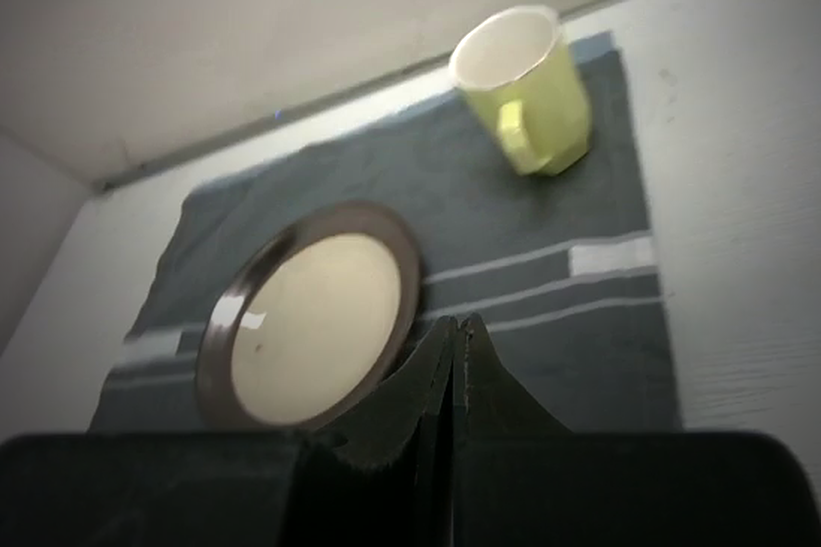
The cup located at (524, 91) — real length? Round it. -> Approx. 13 cm
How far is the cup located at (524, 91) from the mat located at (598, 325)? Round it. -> Approx. 16 cm
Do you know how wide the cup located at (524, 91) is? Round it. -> Approx. 8 cm
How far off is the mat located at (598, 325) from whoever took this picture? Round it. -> Approx. 38 cm
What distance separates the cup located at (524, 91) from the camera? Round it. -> Approx. 39 cm
